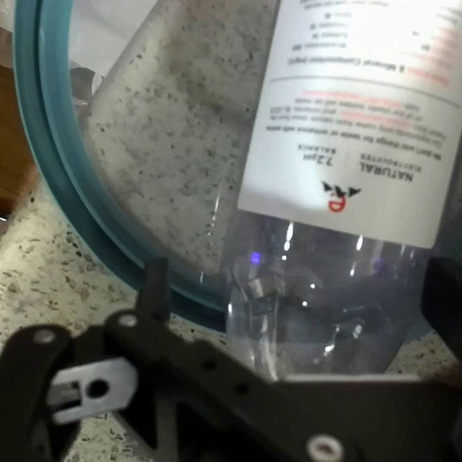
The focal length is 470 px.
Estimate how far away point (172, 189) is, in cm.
23.5
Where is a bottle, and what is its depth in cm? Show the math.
Location: (376, 65)
Endpoints: (247, 158), (445, 202)
Size in the image = sqrt((445 - 247)^2 + (202 - 158)^2) = 203 px
Real size ≈ 7.1 cm
Distance from the camera = focal length * real size / size in the image = 470 * 7.1 / 203 = 16.4 cm
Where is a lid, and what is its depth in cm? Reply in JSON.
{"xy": [139, 151], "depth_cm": 22.9}
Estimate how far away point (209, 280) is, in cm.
23.4
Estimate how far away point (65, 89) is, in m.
0.210
